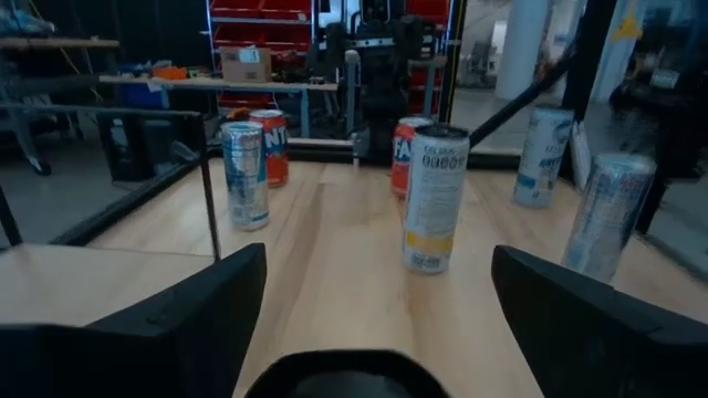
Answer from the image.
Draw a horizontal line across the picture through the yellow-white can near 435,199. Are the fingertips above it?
No.
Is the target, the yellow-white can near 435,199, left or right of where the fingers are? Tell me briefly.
The yellow-white can near 435,199? right.
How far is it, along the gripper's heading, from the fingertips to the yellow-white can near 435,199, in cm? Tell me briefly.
About 24.4 cm.
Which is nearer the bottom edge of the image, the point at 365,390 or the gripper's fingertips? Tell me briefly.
The point at 365,390 is nearer the bottom of the image than the gripper's fingertips.
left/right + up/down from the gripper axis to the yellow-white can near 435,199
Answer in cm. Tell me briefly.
You'd move 6.8 cm right and 6.5 cm down.
